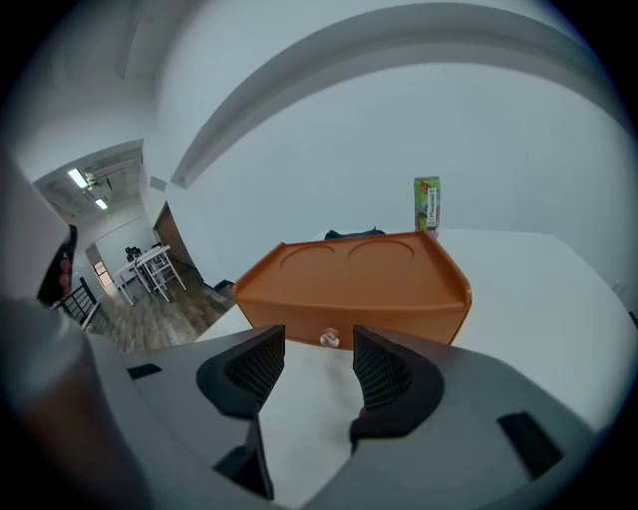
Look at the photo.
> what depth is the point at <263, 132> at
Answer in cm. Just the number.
63.6
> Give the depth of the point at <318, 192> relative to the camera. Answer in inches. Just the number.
26.3
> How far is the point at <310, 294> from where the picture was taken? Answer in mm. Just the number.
149
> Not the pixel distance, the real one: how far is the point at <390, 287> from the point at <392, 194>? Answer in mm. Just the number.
518
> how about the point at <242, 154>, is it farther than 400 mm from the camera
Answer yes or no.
Yes.
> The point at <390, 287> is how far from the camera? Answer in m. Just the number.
0.130
